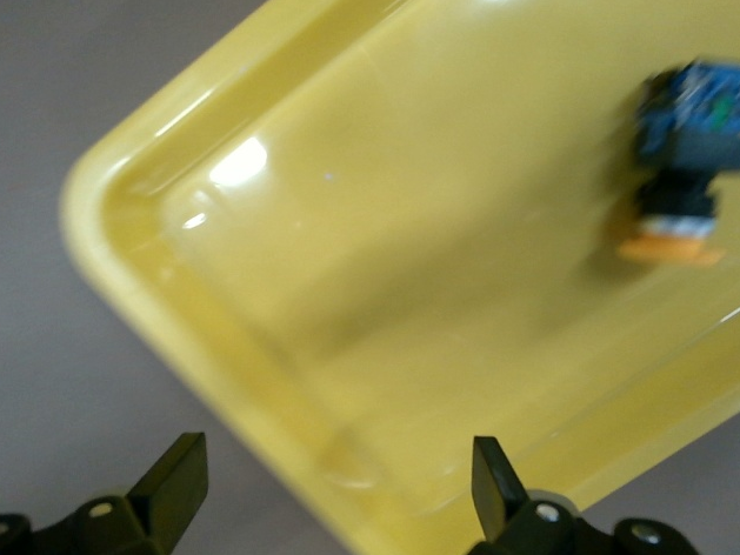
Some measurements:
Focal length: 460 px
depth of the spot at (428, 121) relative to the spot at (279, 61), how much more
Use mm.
27 millimetres
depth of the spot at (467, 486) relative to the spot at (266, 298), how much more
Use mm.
33 millimetres
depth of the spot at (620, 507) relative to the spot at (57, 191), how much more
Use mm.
60 millimetres
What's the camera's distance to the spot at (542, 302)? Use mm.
227 millimetres
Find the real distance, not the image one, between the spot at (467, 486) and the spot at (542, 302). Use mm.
111 millimetres
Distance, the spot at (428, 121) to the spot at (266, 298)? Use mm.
110 millimetres
